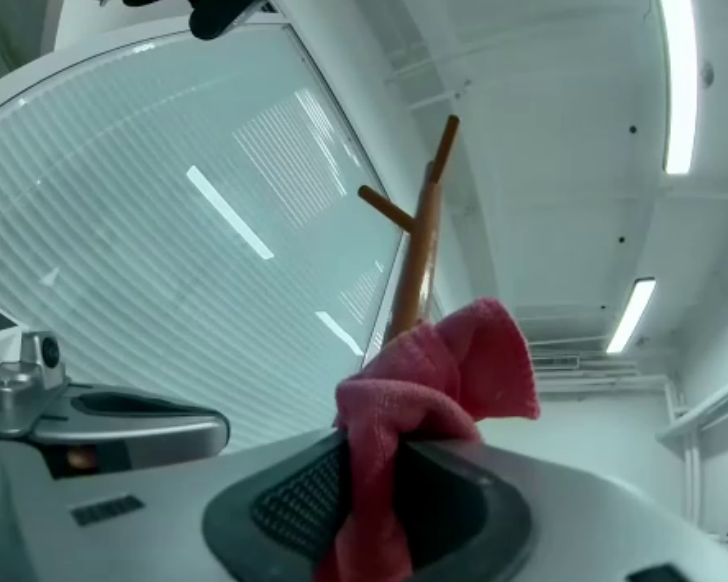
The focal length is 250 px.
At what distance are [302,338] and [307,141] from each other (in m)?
0.634

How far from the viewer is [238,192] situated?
541mm

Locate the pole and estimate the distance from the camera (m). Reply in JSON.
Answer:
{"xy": [418, 261], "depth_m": 0.211}

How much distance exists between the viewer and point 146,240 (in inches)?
14.59

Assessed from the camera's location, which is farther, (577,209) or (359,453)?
(577,209)

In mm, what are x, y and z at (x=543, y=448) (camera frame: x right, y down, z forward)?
(2338, 2009, 2395)

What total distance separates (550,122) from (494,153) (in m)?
0.466

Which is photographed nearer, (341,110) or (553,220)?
(341,110)

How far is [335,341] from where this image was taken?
74.5 centimetres

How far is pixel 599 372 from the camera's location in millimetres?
2367

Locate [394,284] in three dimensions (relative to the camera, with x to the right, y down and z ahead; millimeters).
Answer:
(137, -30, 1112)

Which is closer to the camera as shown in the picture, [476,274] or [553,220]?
[553,220]

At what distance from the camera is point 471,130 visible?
1567 mm

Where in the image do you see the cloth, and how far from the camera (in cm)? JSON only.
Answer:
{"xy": [415, 384], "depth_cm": 8.9}

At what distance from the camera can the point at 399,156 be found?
132.8cm

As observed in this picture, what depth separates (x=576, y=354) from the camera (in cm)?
253.6

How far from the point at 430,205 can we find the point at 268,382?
507 millimetres

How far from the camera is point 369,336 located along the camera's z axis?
897mm

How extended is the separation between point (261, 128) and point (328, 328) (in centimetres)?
60.7
